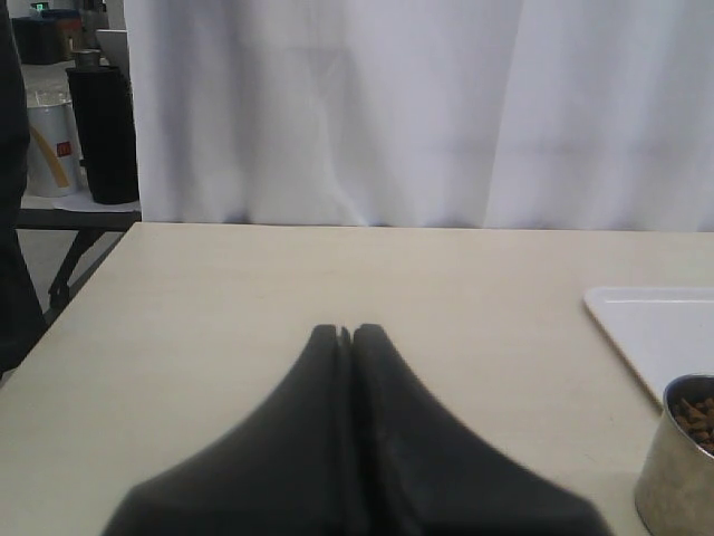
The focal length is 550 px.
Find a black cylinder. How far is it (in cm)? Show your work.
Pixel: (97, 88)
Edges: (96, 67), (118, 202)
Apparent size = sqrt((118 - 96)**2 + (202 - 67)**2) = 137 px
Actual size ~ 19.5 cm
Depth = focal length * actual size / apparent size = 550 * 19.5 / 137 = 78.3 cm
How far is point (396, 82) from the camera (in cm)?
61.0
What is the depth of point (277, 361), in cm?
45.6
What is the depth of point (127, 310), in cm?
51.1
